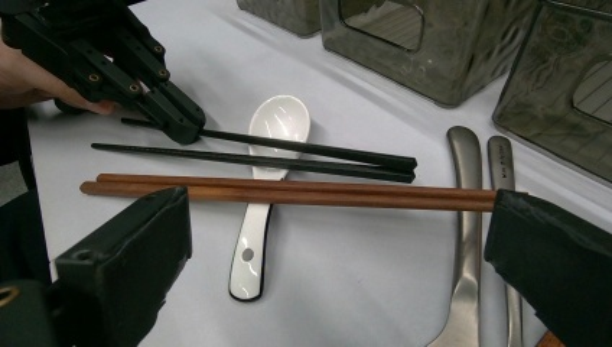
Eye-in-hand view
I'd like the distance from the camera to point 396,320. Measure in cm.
13.5 cm

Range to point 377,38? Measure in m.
0.240 m

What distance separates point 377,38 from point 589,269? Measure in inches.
8.6 in

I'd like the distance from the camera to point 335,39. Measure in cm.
28.3 cm

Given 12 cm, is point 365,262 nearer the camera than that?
no

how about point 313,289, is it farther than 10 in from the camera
no

